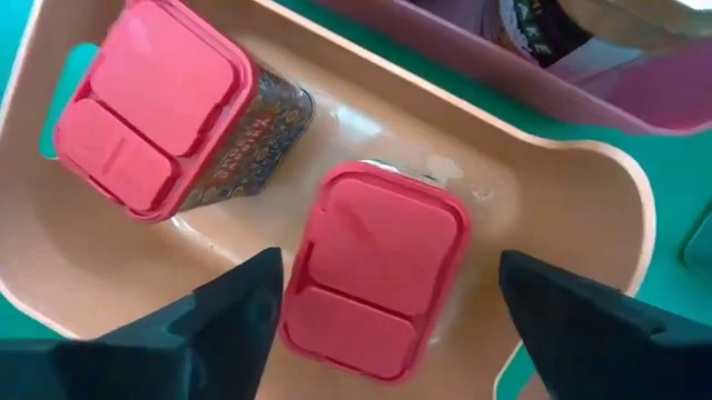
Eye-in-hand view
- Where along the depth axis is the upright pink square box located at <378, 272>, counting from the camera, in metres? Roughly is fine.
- Around 0.11m
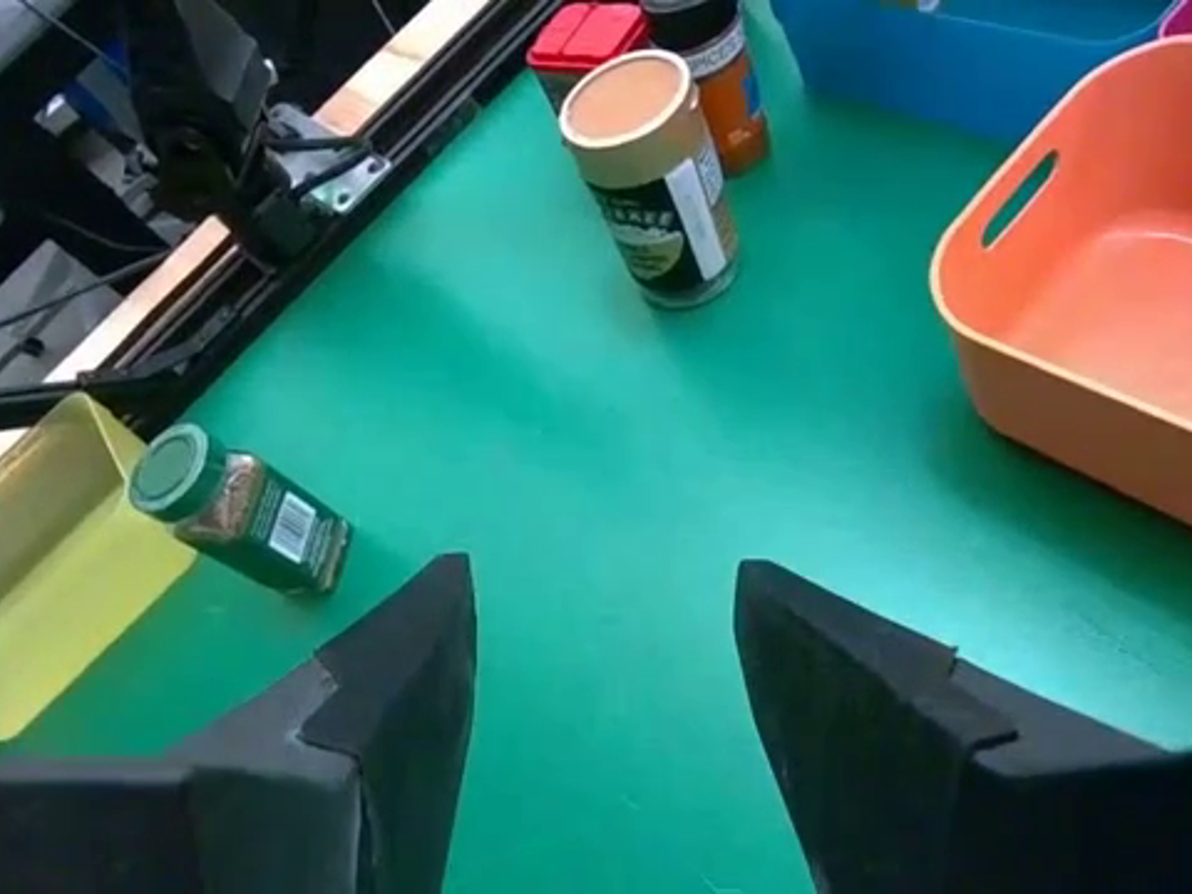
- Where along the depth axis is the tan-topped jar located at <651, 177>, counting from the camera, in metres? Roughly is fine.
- Around 0.35m
